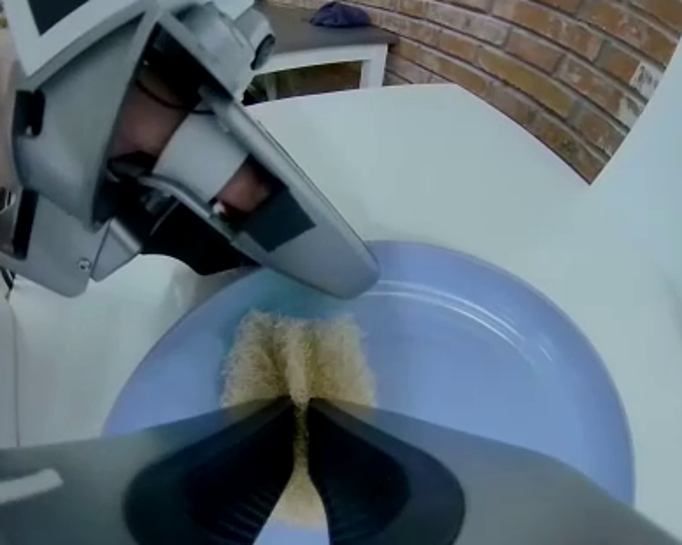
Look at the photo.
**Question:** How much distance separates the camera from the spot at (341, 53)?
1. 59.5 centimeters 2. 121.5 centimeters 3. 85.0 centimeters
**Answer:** 1.

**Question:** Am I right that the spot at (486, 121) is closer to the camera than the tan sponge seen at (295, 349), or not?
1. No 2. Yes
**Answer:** 1.

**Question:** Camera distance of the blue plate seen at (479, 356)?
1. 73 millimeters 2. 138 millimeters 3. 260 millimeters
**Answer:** 2.

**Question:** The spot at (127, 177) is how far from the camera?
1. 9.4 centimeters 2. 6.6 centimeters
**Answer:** 2.

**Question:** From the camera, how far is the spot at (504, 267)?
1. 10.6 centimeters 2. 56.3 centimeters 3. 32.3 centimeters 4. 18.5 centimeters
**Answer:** 4.

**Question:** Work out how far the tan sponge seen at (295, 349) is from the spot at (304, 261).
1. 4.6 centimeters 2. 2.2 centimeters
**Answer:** 1.

